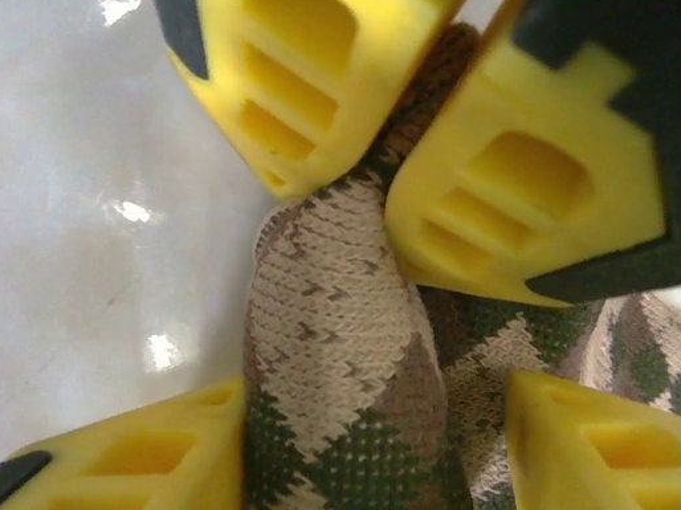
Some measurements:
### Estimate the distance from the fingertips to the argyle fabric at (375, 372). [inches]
Around 1 in.

